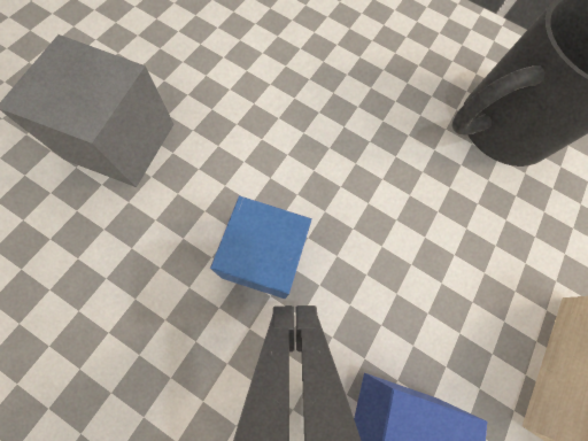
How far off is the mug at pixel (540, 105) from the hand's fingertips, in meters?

0.185 meters

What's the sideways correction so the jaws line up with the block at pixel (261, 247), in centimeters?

1.6 centimeters to the left

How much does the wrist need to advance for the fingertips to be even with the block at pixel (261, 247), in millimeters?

14 millimeters

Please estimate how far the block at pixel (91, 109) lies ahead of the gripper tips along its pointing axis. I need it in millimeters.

50 millimeters

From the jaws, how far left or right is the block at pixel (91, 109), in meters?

0.102 meters to the left

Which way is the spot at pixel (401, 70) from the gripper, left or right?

Right

